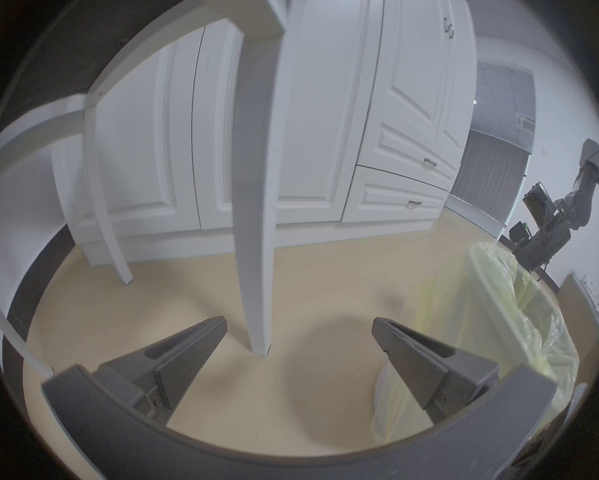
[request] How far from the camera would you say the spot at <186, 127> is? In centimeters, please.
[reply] 22.9
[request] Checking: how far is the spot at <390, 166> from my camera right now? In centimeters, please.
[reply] 45.7
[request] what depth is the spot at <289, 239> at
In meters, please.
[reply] 0.487
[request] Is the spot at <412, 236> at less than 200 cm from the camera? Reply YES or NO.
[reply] YES
